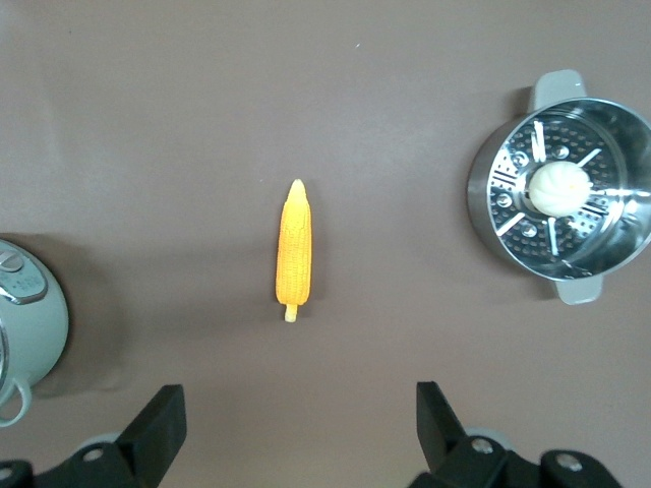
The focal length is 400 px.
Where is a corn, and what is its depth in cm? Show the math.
Location: (292, 266)
Edges: (291, 321), (297, 179)
Size in the image = √((297 − 291)² + (321 − 179)²) = 142 px
Physical size ≈ 20.8 cm
Distance from the camera = focal length × physical size ÷ size in the image = 400 × 20.8 ÷ 142 = 58.6 cm
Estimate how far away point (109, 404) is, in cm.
63.1
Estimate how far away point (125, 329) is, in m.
0.613
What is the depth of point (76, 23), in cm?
54.8
